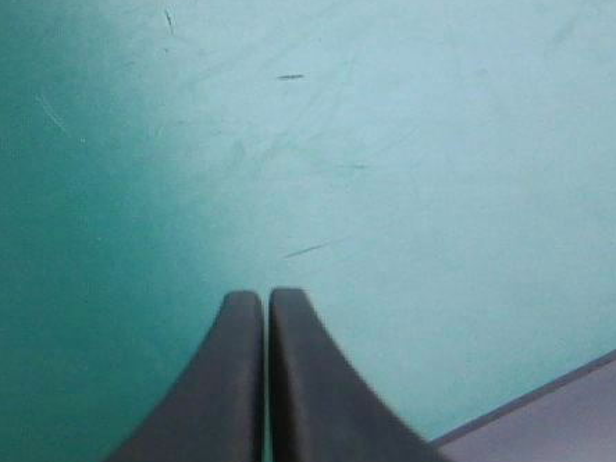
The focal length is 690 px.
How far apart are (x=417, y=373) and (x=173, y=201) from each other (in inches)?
3.62

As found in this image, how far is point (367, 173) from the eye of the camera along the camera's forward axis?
0.22 metres

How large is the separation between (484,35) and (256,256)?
10.7 centimetres

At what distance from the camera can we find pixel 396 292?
219 millimetres

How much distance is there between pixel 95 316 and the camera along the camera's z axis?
0.696 feet

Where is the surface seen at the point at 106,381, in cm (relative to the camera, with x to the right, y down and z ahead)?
(-6.1, 4.5, 21.0)

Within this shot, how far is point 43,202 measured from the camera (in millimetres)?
216

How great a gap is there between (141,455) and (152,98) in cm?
16.8

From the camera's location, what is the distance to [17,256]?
21.3 cm

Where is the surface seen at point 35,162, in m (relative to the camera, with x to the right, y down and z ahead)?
(-0.088, -0.022, 0.217)

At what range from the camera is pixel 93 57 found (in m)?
0.22

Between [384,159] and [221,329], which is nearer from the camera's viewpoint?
[221,329]

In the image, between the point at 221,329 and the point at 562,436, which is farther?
the point at 562,436

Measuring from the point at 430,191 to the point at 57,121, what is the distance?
12.3 cm

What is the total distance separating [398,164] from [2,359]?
13.7 cm

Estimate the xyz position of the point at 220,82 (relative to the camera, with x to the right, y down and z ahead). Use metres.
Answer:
(-0.029, -0.049, 0.224)

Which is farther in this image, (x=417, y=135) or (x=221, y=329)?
(x=417, y=135)

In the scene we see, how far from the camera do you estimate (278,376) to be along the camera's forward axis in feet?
0.31

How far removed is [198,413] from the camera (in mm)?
80

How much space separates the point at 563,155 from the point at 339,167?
0.236 feet

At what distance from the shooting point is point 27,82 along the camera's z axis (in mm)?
220
